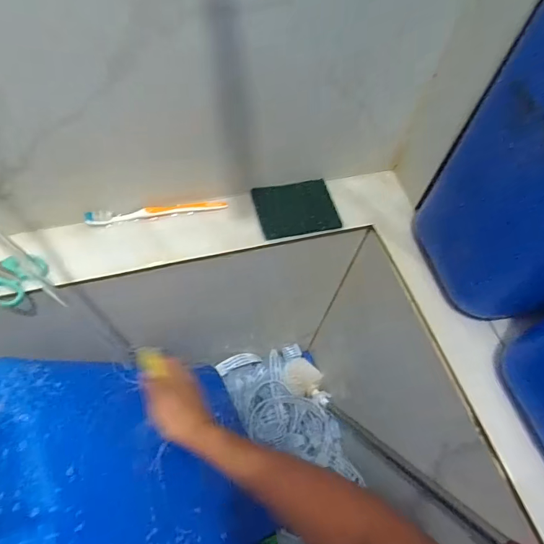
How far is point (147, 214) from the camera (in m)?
0.521
